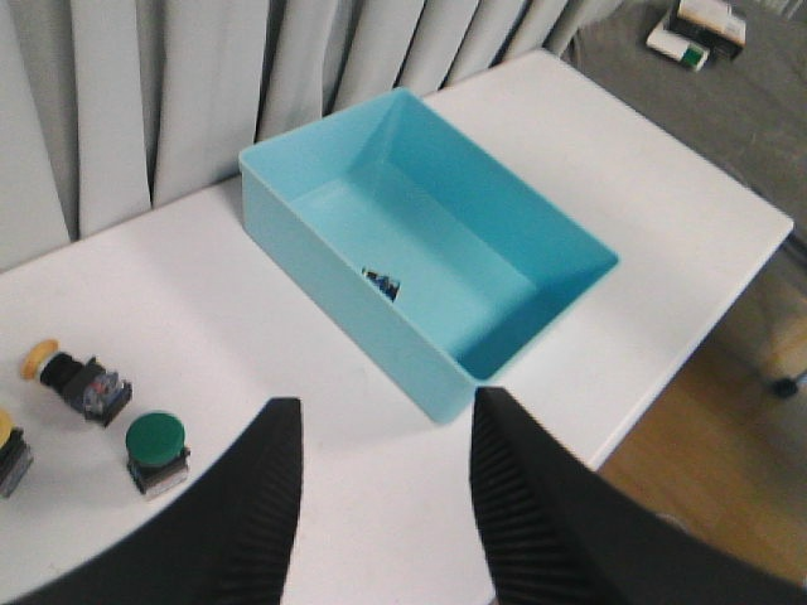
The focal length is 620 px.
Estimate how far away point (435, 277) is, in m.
0.672
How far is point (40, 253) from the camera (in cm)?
58.0
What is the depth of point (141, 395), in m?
0.522
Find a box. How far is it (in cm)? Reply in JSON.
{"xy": [328, 259], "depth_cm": 55.4}
